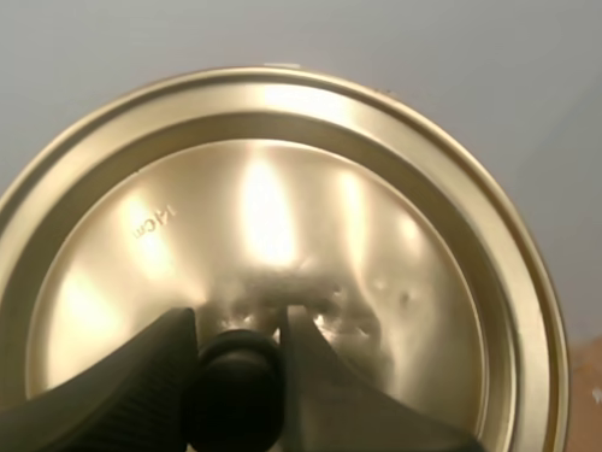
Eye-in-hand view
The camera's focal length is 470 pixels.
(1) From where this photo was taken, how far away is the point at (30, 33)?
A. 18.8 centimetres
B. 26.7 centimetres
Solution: B
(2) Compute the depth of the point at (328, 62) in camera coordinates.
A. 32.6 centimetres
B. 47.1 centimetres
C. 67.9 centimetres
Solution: A
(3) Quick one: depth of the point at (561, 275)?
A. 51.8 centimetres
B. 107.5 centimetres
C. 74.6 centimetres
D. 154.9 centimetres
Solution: A
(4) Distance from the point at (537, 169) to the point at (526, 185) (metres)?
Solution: 0.017 metres
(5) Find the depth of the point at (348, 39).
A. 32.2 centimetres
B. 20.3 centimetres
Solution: A
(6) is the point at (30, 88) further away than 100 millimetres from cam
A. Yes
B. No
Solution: A
